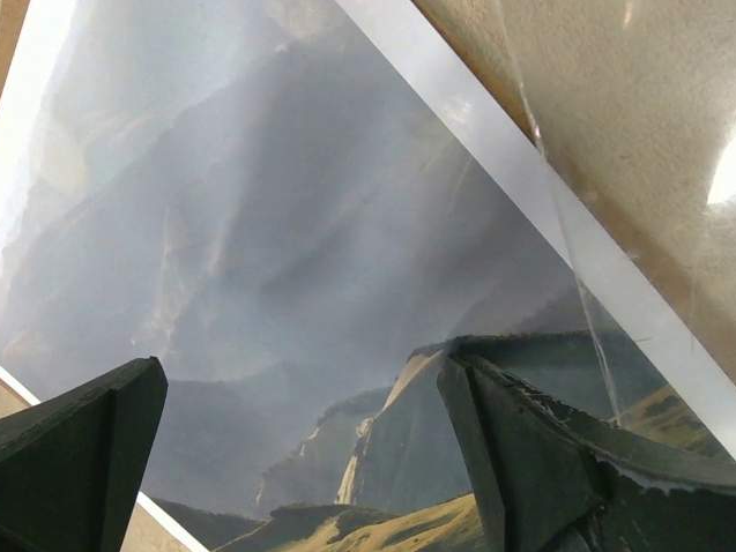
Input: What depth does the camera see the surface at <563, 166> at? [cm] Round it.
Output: 12 cm.
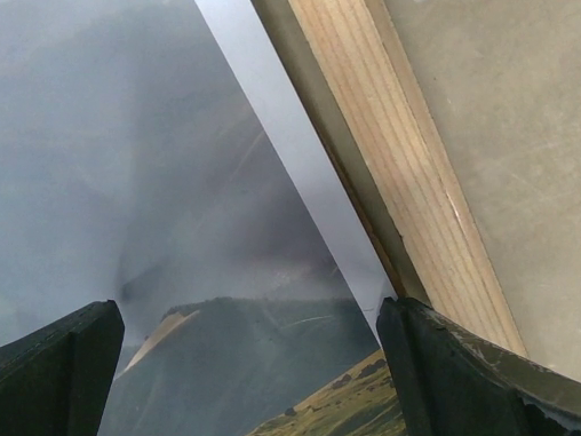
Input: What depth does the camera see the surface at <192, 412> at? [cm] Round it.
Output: 17 cm.
